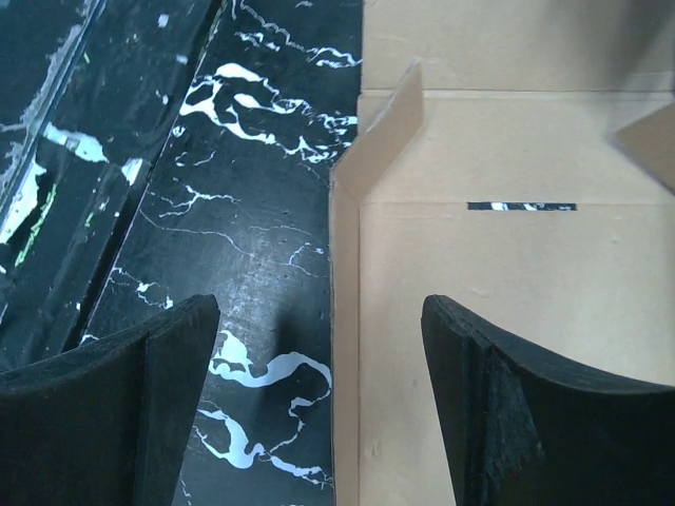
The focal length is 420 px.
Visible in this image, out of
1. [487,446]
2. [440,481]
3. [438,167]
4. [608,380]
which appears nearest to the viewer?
[608,380]

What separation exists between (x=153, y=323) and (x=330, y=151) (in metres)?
0.152

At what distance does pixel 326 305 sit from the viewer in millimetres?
220

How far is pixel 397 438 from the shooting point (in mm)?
209

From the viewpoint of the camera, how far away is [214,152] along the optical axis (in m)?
0.233

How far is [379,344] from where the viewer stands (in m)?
0.216

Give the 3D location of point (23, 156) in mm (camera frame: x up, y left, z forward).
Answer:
(57, 178, 232)

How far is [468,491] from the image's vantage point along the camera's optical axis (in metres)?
0.099

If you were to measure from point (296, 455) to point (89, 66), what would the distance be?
0.250m

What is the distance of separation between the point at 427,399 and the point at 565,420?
0.157 metres

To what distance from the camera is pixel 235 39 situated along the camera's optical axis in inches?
9.55

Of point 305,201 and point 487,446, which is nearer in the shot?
point 487,446

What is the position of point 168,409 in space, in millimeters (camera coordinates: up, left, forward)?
(-39, 44, 107)

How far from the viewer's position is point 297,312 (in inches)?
8.65

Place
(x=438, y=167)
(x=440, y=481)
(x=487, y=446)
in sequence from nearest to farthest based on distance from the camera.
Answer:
(x=487, y=446) → (x=440, y=481) → (x=438, y=167)

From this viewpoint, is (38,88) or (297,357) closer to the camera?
(297,357)

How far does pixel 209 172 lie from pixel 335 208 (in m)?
0.096

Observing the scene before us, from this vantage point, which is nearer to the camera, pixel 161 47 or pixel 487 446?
pixel 487 446

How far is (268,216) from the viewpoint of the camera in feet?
0.746

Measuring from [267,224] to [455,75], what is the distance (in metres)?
0.131

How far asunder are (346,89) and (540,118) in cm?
11.1

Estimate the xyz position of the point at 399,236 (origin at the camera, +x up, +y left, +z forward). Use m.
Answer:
(0.011, -0.033, 0.223)

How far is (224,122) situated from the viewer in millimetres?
235
